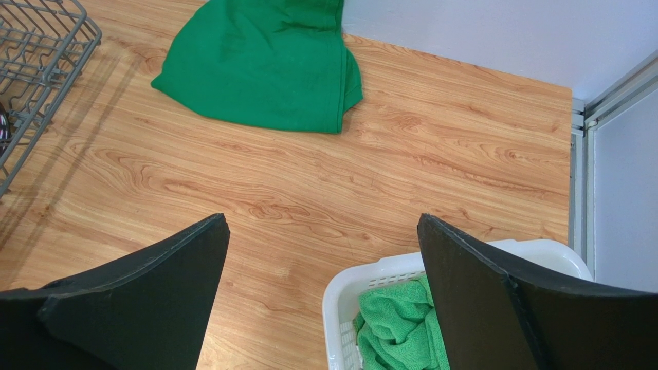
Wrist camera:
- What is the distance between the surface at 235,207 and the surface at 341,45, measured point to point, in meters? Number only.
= 0.298
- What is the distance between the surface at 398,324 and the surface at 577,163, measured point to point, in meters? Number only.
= 0.394
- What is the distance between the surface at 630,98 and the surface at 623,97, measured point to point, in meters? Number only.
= 0.009
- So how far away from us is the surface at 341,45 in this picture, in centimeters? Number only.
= 52.0
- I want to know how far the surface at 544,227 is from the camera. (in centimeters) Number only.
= 44.8
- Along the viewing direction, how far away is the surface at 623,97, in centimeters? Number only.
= 48.7
